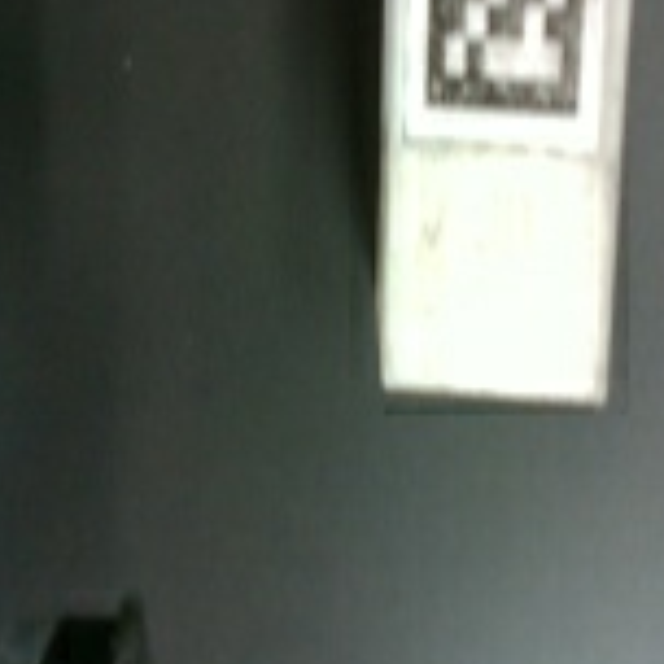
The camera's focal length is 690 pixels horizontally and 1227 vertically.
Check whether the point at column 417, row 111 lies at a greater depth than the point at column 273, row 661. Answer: No.
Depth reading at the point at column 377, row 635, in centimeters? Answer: 12.9
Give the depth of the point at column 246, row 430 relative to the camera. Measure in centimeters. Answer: 12.4
